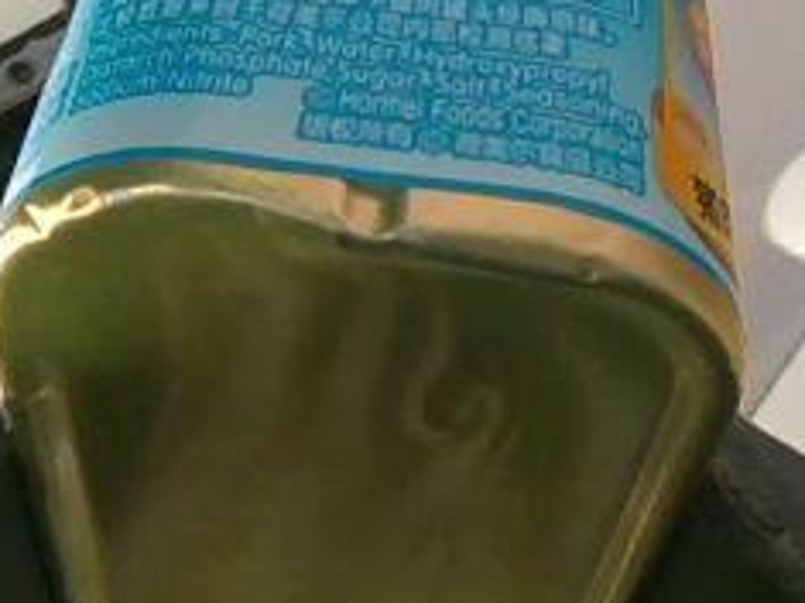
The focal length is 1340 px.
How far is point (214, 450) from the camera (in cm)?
9.6
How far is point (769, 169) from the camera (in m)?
0.882
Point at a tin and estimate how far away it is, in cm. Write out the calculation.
Position in the image: (357, 275)
Edges: (3, 225), (732, 250)
Size in the image = sqrt((732 - 3)**2 + (250 - 225)**2) = 729 px
Physical size ~ 4.7 cm
Depth = focal length * physical size / size in the image = 1340 * 4.7 / 729 = 8.6 cm
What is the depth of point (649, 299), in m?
0.083
